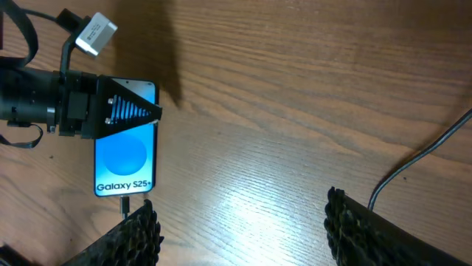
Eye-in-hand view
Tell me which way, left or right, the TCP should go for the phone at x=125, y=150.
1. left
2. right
1
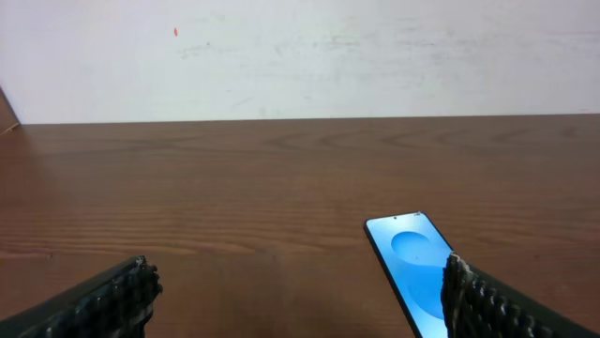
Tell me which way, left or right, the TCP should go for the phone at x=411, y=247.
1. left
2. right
2
